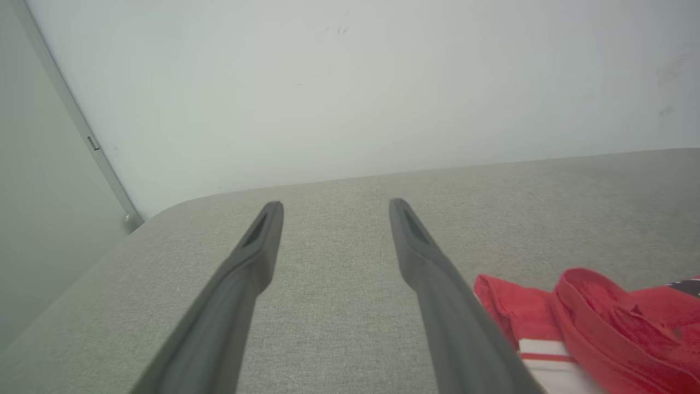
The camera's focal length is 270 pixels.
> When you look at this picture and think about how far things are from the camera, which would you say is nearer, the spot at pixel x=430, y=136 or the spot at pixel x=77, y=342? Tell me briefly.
That would be the spot at pixel x=77, y=342.
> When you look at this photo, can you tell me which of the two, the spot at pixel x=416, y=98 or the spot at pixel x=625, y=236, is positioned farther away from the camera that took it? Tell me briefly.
The spot at pixel x=416, y=98.
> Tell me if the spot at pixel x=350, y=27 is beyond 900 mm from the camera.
No
